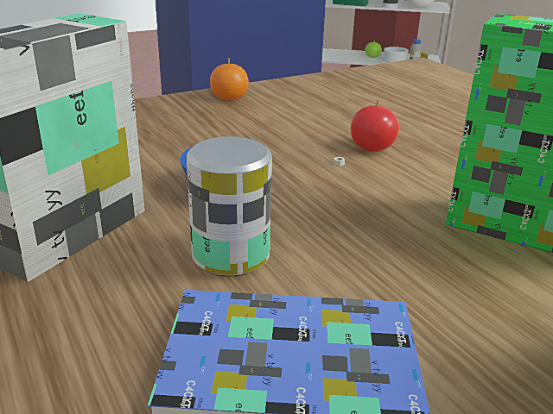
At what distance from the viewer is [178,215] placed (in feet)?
2.052

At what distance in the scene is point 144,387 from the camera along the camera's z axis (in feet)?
1.344

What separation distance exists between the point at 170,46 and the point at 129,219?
1397mm

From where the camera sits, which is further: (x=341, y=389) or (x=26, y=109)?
(x=26, y=109)

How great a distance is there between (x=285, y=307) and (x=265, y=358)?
60mm

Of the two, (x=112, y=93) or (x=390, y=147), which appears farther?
(x=390, y=147)

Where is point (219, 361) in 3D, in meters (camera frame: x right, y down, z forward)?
(-0.040, 0.110, 0.412)

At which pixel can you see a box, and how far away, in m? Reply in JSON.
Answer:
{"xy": [550, 137], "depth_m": 0.533}

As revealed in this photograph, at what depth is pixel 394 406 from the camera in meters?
0.380

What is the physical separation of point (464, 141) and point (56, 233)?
15.63 inches

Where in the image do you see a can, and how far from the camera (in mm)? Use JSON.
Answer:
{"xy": [230, 204], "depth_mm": 489}

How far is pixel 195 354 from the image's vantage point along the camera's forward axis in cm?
41.7

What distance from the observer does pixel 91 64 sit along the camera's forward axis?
20.11 inches

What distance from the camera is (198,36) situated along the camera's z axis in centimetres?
174.2

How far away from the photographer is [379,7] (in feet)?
7.578

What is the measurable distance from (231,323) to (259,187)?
0.117 metres

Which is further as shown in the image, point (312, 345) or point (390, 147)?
point (390, 147)

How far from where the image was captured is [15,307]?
0.483 m

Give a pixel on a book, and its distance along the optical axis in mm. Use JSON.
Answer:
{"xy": [289, 357], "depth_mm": 417}

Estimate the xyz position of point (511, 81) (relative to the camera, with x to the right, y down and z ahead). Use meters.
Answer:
(0.213, -0.114, 0.529)
